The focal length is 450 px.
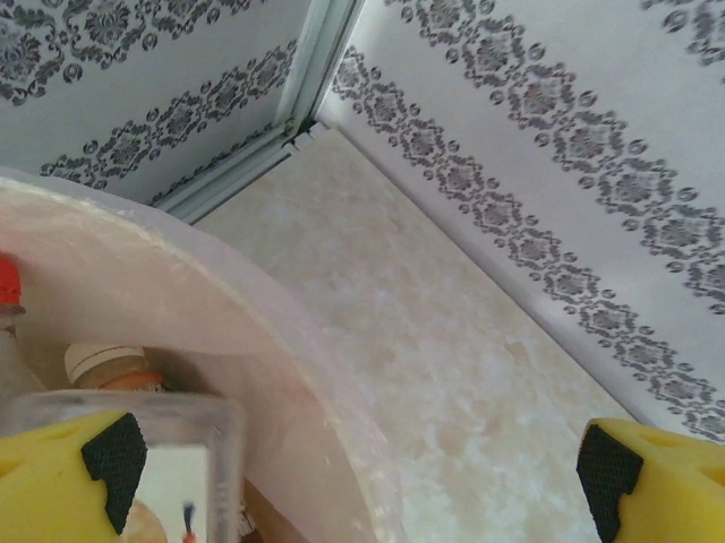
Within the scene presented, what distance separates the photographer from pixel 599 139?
398mm

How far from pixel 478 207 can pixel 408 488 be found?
0.319m

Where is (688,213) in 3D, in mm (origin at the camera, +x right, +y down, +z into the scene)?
(296, -55, 391)

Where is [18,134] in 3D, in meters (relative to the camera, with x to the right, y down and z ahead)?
(-0.220, -0.092, 0.288)

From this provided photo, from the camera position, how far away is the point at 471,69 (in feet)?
1.404

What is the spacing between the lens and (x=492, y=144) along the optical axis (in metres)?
0.466

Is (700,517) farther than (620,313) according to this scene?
No

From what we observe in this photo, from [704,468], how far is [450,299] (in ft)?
1.552

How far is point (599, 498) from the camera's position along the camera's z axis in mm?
87

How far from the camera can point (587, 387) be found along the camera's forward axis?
56.1cm

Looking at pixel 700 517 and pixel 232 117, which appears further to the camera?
pixel 232 117

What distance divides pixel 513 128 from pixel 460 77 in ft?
0.240

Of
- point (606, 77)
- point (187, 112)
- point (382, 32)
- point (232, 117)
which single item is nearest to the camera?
point (606, 77)

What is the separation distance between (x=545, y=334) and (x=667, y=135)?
0.927ft

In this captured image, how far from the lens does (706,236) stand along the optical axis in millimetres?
395

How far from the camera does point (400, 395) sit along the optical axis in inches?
18.43

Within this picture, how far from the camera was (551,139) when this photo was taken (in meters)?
0.425
